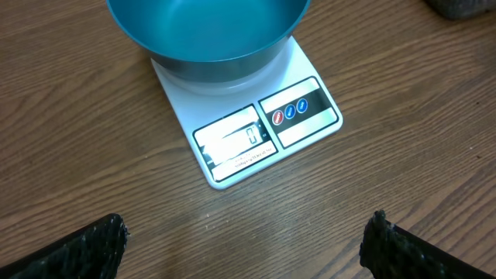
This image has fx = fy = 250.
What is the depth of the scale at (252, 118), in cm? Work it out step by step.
Real size ≈ 15.0 cm
Edge pixels: (182, 127), (310, 63)
Size in the image = sqrt((310 - 182)^2 + (127 - 63)^2) = 143 px
Depth = focal length * real size / size in the image = 250 * 15.0 / 143 = 26.2 cm
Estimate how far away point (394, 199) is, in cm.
25.1
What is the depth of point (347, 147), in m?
0.27
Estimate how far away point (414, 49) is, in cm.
30.5
